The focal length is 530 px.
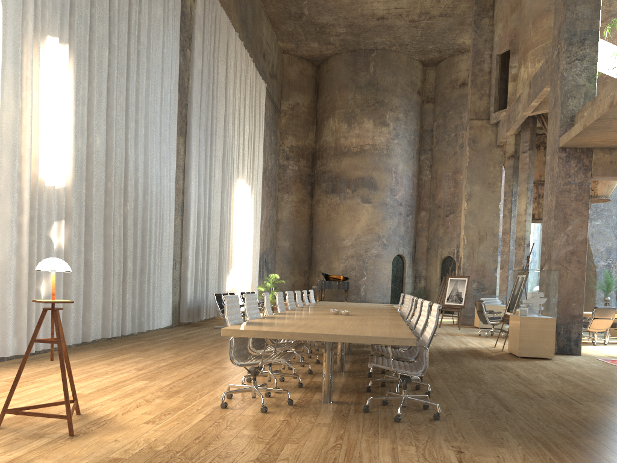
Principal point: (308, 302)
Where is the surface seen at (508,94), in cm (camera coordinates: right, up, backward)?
(600, 624, -1587)

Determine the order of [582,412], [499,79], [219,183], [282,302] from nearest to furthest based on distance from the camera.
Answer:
[582,412] → [282,302] → [219,183] → [499,79]

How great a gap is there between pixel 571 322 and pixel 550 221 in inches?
76.6

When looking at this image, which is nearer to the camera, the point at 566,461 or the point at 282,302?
the point at 566,461

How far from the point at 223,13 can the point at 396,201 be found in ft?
38.3

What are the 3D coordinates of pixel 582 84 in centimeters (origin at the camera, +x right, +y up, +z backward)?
(505, 403, -975)

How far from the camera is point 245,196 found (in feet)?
58.8

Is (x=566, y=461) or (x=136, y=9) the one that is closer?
(x=566, y=461)

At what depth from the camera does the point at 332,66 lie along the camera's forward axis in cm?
2421

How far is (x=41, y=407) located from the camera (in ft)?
13.6

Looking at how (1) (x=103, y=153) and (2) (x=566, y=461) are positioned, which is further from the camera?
(1) (x=103, y=153)

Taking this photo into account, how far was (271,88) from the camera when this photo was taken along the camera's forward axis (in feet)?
72.3

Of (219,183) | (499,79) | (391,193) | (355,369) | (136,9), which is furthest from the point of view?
(391,193)

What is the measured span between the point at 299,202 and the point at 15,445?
872 inches

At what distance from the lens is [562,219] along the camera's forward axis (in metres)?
9.87

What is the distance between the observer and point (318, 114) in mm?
25186

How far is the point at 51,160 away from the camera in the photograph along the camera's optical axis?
7.41m

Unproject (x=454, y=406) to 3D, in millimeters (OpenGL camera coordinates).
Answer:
(1446, -1022, -5261)

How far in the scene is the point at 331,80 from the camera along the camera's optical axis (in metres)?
24.2

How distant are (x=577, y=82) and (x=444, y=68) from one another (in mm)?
15874

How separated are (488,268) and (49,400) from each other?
14.5m

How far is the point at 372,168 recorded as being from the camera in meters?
23.5

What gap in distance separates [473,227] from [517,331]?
8.22 meters
